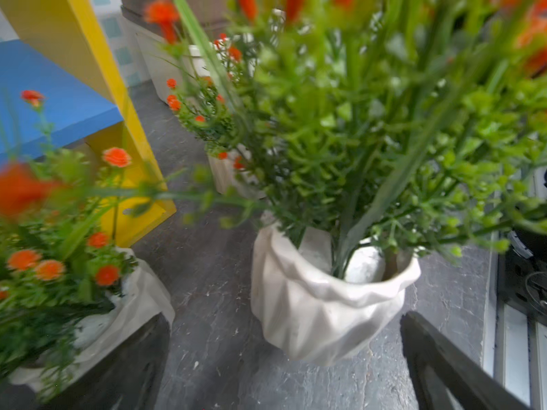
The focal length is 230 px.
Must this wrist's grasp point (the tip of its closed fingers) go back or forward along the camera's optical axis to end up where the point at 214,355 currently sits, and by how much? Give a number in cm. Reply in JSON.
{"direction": "forward", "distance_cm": 11.7}

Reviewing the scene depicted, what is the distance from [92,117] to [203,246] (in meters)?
0.157

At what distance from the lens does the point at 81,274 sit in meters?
0.110

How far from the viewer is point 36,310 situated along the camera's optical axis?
0.107 meters

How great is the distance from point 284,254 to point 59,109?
0.687ft

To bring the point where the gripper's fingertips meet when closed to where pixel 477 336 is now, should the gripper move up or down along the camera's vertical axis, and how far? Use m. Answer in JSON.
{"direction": "down", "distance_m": 0.079}

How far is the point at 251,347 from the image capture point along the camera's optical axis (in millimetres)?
218

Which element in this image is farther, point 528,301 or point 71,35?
point 528,301

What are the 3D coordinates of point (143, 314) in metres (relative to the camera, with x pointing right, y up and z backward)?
(-0.091, -0.072, -0.167)

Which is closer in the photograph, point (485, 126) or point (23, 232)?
point (485, 126)

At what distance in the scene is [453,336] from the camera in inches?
9.06

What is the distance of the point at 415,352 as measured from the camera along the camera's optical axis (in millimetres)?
81

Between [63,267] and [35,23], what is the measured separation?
22.5 cm

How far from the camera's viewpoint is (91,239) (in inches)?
4.54

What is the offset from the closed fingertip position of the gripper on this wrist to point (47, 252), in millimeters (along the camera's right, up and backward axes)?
(-103, 29, -8)

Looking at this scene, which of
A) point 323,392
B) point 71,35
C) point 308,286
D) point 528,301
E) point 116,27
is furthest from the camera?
point 116,27

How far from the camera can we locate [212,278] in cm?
25.6

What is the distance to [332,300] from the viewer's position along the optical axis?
102 millimetres

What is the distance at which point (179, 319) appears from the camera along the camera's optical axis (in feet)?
0.755

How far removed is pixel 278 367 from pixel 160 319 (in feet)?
0.508

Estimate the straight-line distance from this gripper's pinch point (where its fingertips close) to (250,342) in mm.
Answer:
147

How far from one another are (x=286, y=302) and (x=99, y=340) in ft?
0.395

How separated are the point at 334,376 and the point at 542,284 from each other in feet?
0.847

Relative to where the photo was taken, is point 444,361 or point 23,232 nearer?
point 444,361

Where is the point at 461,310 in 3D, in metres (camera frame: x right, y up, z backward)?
(0.208, -0.108, -0.246)

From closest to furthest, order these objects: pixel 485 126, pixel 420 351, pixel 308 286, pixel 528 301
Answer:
pixel 485 126 < pixel 420 351 < pixel 308 286 < pixel 528 301

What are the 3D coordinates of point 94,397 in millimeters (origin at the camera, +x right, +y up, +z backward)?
(-49, -50, -67)
